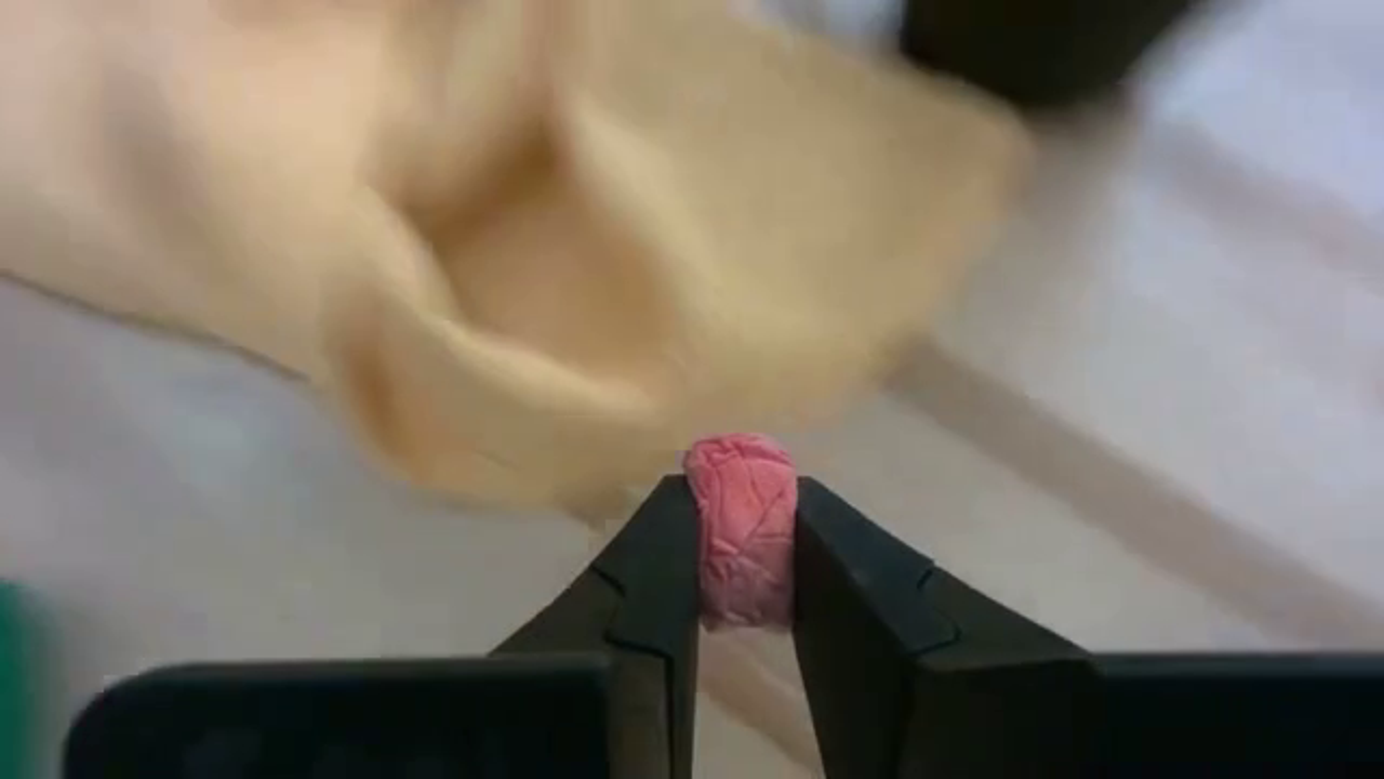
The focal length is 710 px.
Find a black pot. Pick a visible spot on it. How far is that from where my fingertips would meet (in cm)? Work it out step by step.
Where the fingertips would meet: at (755, 507), depth ≈ 10.9 cm
Black pot: at (1045, 53), depth ≈ 18.0 cm
Forward = object depth - fingertip depth = 18.0 - 10.9 = 7.1 cm
Right of the fingertips ≈ 8.2 cm
Down from the fingertips ≈ -10.4 cm
Distance = √(forward² + right² + down²) = √(7.1² + 8.2² + (-10.4)²) = 15.0 cm
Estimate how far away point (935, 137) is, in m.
0.204
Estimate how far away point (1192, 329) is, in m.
0.185
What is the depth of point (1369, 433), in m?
0.174
